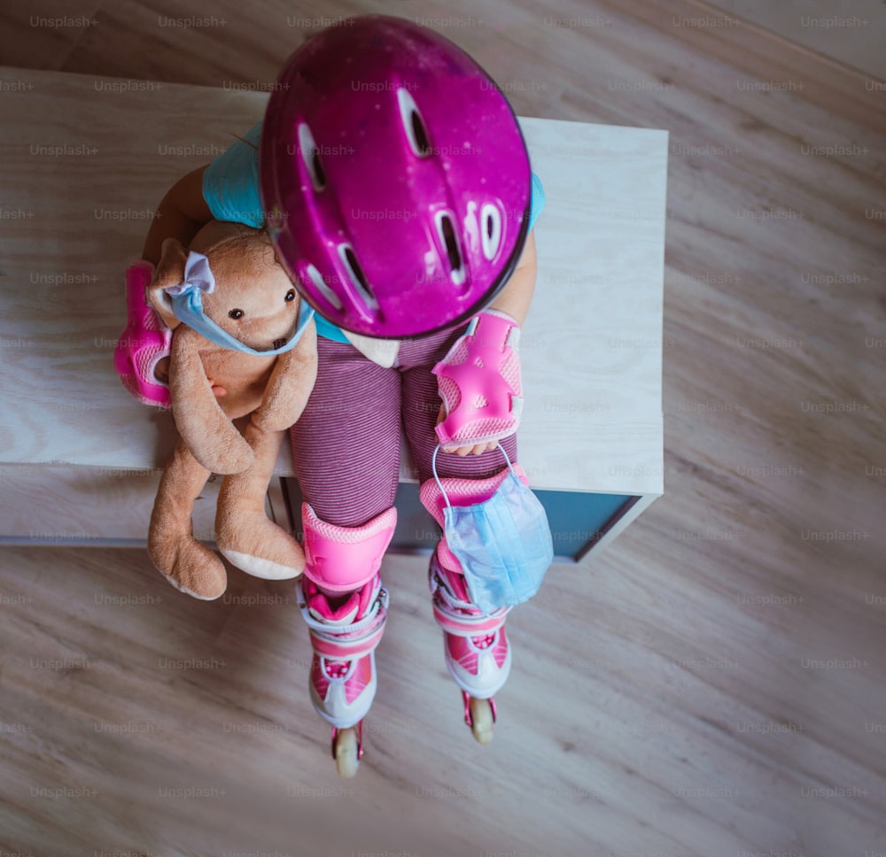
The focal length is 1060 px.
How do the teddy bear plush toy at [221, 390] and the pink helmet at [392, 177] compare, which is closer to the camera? the pink helmet
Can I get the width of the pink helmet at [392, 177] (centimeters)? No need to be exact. about 20 centimeters
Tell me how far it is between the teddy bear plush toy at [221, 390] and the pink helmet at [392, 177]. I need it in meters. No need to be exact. about 0.30 meters
